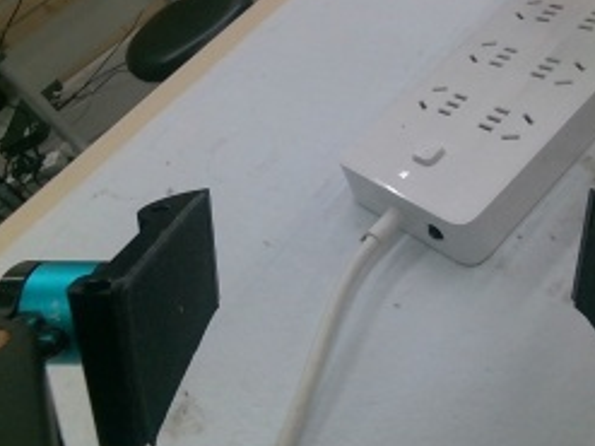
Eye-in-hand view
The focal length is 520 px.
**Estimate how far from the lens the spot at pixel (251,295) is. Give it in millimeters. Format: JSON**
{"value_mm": 271}

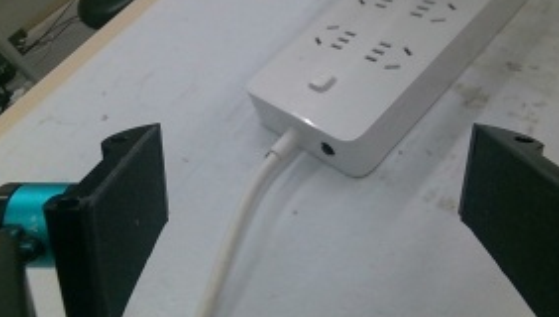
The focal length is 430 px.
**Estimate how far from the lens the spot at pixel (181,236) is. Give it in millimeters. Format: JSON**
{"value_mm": 238}

